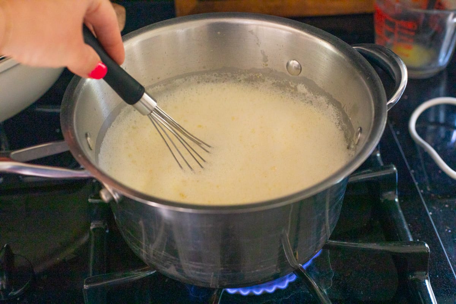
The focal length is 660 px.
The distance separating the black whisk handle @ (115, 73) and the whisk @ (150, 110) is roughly 48 mm.
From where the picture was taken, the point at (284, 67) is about 651 mm away.
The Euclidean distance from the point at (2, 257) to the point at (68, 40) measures 222 mm.
